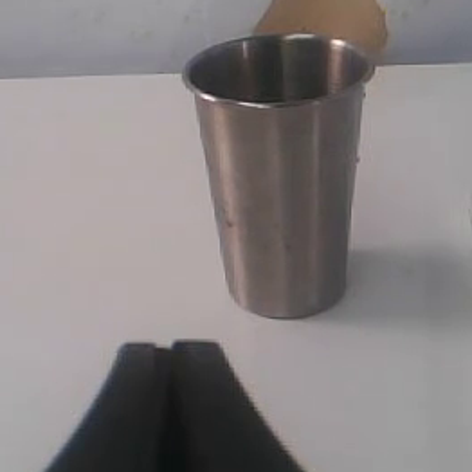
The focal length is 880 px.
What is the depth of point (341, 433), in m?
0.371
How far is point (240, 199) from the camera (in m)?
0.408
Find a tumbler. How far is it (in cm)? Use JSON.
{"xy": [280, 177], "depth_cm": 39.3}
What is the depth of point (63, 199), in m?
0.576
